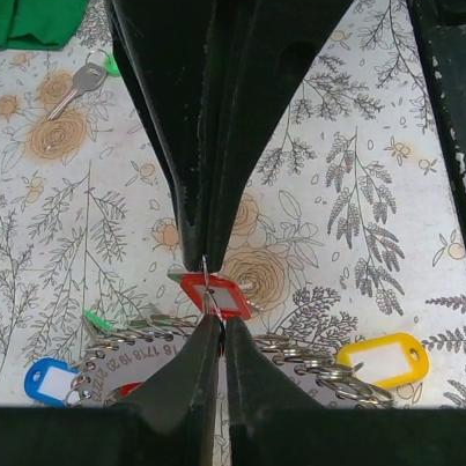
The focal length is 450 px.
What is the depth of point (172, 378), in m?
0.092
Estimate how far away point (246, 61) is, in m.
0.091
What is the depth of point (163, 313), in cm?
23.5
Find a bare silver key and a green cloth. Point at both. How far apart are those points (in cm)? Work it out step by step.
Bare silver key: at (88, 79), depth ≈ 31.2 cm
Green cloth: at (6, 15), depth ≈ 34.1 cm
Difference in the image plane ≈ 9.5 cm
Depth difference = 34.1 - 31.2 = 2.9 cm
Total distance = √(difference in the image plane² + depth difference²) = √(9.5² + 2.9²) = 9.9 cm
